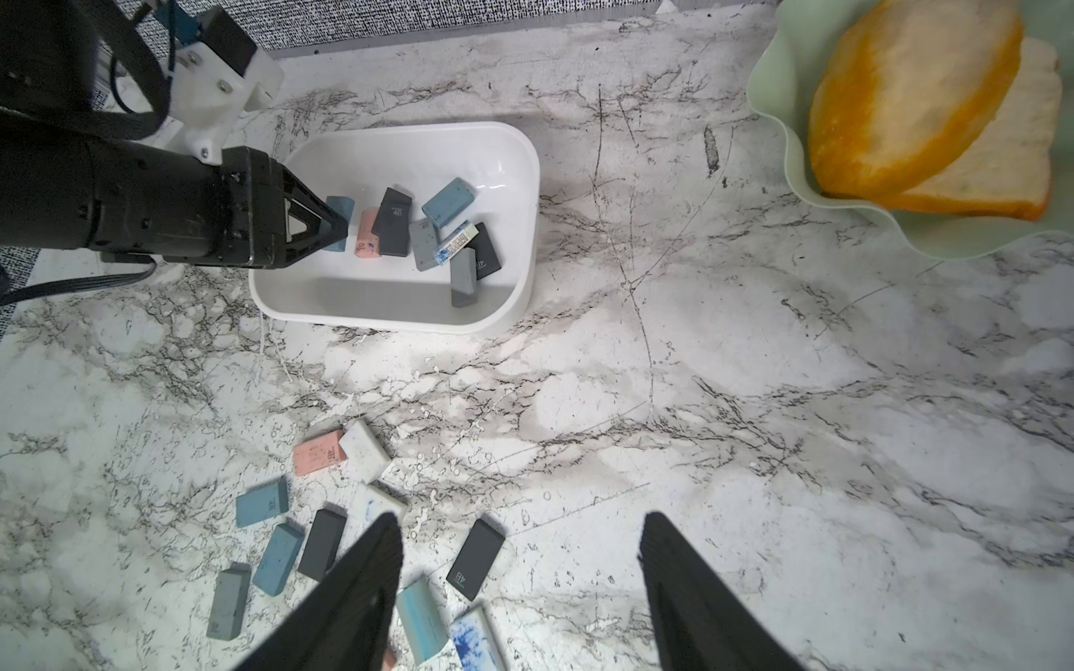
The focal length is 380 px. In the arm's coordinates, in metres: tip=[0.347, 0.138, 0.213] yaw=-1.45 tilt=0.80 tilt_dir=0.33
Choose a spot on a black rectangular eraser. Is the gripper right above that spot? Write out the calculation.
Black rectangular eraser: pixel (483, 543)
Going straight down, the gripper lands at: (581, 486)
Error right in the image ≈ -0.074 m
Error up in the image ≈ -0.039 m
Image right, in the arm's axes = (cos(yaw), sin(yaw)) = (cos(-1.45), sin(-1.45)) = (0.121, -0.993)
Image up, in the arm's axes = (-sin(yaw), cos(yaw)) = (0.993, 0.121)
Move = error right × image right + error up × image up = -0.074 × (0.121, -0.993) + (-0.039) × (0.993, 0.121) = (-0.048, 0.069) m
New position = tip + move = (0.347, 0.138) + (-0.048, 0.069) = (0.299, 0.207) m
Length of the move = √((-0.048)² + 0.069²) = 0.084 m
Lined up (within 0.02 m)? 0.084 ≥ 0.02, so no
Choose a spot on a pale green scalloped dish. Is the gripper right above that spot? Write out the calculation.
Pale green scalloped dish: pixel (811, 22)
Going straight down, the gripper lands at: (581, 486)
Error right in the image ≈ 0.187 m
Error up in the image ≈ 0.309 m
Image right, in the arm's axes = (cos(yaw), sin(yaw)) = (cos(-1.45), sin(-1.45)) = (0.121, -0.993)
Image up, in the arm's axes = (-sin(yaw), cos(yaw)) = (0.993, 0.121)
Move = error right × image right + error up × image up = 0.187 × (0.121, -0.993) + 0.309 × (0.993, 0.121) = (0.329, -0.148) m
New position = tip + move = (0.347, 0.138) + (0.329, -0.148) = (0.676, -0.010) m
Length of the move = √(0.329² + (-0.148)²) = 0.361 m
Lined up (within 0.02 m)? 0.361 ≥ 0.02, so no
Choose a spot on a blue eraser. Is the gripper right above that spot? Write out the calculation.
Blue eraser: pixel (281, 553)
Going straight down, the gripper lands at: (581, 486)
Error right in the image ≈ -0.247 m
Error up in the image ≈ -0.055 m
Image right, in the arm's axes = (cos(yaw), sin(yaw)) = (cos(-1.45), sin(-1.45)) = (0.121, -0.993)
Image up, in the arm's axes = (-sin(yaw), cos(yaw)) = (0.993, 0.121)
Move = error right × image right + error up × image up = -0.247 × (0.121, -0.993) + (-0.055) × (0.993, 0.121) = (-0.085, 0.239) m
New position = tip + move = (0.347, 0.138) + (-0.085, 0.239) = (0.262, 0.377) m
Length of the move = √((-0.085)² + 0.239²) = 0.254 m
Lined up (within 0.02 m)? 0.254 ≥ 0.02, so no
